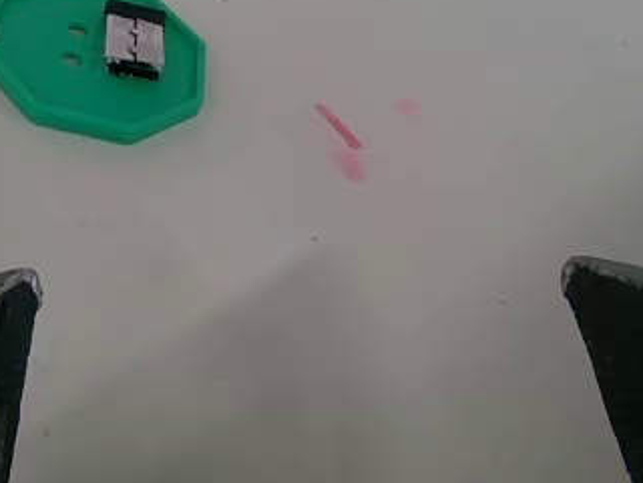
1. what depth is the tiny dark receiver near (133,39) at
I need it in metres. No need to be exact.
0.15m.
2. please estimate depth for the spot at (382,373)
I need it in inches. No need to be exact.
5in.
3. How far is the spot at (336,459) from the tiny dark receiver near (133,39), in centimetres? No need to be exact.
9cm.
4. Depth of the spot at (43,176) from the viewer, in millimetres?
133mm.
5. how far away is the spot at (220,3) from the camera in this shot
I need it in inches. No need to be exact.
7in.
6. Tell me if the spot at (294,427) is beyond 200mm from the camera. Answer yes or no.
No.
